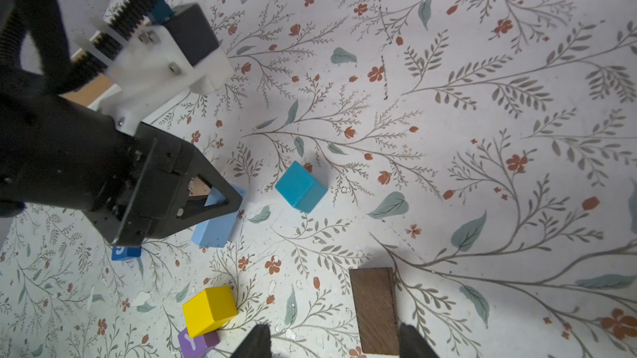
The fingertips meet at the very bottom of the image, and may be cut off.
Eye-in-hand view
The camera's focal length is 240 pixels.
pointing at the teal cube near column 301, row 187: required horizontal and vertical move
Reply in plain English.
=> Needs 2.6 centimetres left and 1.0 centimetres up to point at the teal cube near column 301, row 187.
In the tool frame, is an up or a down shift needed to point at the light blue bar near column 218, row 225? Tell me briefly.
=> It's down in the gripper's frame.
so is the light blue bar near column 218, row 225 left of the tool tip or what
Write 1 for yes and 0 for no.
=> 1
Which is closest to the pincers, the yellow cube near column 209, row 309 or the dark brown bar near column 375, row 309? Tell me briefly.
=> The closer one is the dark brown bar.
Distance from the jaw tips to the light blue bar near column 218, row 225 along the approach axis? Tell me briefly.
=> It's 13.3 centimetres.
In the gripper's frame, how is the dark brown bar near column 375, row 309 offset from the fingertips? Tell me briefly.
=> Move 3.2 centimetres right, 5.5 centimetres down and 6.0 centimetres forward.
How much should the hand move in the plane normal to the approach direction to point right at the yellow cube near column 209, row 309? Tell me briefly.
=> It's 10.7 centimetres left and 8.1 centimetres down.
